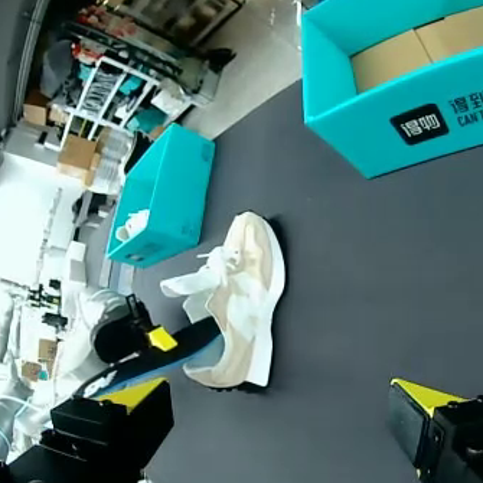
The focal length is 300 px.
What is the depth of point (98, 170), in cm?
238.3
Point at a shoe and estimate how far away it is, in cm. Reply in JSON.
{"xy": [240, 283], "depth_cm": 43.5}
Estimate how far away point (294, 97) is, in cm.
56.5
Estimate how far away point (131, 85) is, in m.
2.719
